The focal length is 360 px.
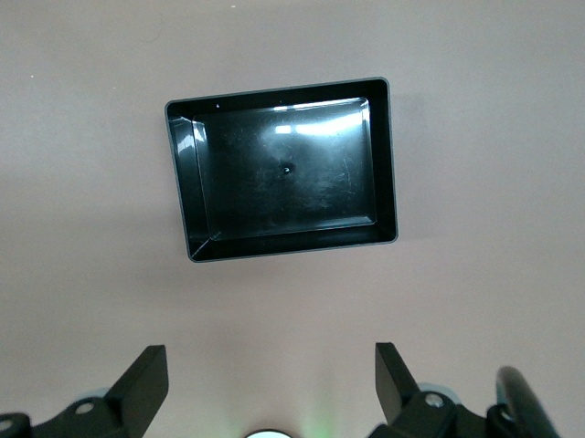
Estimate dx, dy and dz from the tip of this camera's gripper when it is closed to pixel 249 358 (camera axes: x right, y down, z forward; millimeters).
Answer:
(-77, 211, 528)

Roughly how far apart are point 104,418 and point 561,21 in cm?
77.6

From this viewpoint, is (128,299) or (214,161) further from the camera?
(128,299)

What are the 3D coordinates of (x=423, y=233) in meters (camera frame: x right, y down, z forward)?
(0.233, 0.023, 0.639)

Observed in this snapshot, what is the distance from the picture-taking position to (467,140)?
0.607 m

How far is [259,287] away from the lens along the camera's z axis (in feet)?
2.180

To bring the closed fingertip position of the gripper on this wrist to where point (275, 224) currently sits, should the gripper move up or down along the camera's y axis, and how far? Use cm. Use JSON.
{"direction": "up", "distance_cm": 5.3}

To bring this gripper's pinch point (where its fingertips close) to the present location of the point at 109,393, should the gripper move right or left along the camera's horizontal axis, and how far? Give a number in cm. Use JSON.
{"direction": "left", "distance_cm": 4.9}

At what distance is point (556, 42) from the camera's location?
57.5 cm

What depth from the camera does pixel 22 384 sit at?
710 millimetres

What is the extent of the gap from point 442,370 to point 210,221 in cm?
53.3

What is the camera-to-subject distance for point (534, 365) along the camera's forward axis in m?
0.682

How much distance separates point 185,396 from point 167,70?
62.1 cm

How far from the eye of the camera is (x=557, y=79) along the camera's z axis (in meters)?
0.586

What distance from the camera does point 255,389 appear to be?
27.71 inches

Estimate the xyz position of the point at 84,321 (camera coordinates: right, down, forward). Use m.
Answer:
(-0.409, 0.198, 0.683)

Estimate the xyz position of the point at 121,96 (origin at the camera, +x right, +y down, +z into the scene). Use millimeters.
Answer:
(-299, -214, 604)

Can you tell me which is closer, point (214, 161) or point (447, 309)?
point (214, 161)

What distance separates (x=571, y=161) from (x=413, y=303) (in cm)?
37.0

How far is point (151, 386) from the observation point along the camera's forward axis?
13.2 centimetres

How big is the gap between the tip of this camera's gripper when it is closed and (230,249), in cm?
44.3

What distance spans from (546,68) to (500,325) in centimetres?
46.2

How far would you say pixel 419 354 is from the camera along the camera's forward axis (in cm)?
68.3

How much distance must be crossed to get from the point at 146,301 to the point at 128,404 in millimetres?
610

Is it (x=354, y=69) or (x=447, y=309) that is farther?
(x=447, y=309)
